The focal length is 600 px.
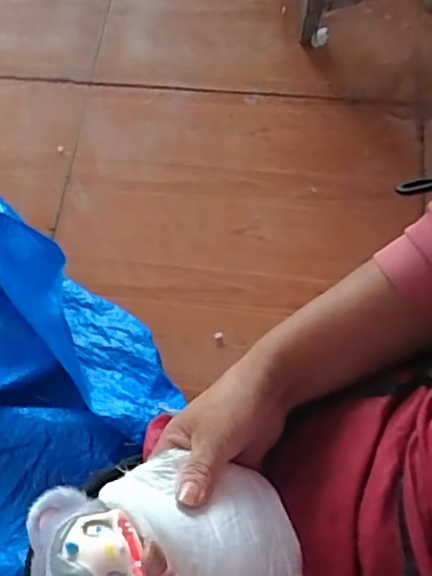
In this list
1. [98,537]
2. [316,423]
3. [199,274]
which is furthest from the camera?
[199,274]

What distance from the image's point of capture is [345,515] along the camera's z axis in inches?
16.45

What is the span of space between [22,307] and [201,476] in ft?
1.955

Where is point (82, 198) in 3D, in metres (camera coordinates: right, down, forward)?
(-0.229, -0.151, 1.013)

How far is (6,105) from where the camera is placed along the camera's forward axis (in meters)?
1.120

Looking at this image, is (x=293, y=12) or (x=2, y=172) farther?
(x=293, y=12)

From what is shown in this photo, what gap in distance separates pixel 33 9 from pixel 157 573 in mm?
1218

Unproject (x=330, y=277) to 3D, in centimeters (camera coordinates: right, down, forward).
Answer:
(17.7, -1.5, 99.5)

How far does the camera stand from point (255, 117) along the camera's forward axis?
110.0cm

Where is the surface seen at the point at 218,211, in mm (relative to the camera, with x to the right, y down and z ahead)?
(0, -126, 1028)

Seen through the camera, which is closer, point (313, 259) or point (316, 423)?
point (316, 423)

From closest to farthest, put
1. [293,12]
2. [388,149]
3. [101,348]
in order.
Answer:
[101,348] → [388,149] → [293,12]

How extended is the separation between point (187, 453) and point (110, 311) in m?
0.507

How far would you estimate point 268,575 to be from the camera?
38.6cm

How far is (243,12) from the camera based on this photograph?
1.227m

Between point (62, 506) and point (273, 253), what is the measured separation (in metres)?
0.689

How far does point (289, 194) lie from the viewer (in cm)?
105.6

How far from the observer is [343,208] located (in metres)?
1.050

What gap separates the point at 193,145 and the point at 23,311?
0.423 meters

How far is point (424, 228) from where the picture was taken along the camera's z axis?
0.476 metres

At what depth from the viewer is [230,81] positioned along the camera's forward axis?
1.149 m

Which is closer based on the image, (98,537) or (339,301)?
(98,537)

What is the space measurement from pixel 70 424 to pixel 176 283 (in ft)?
0.942
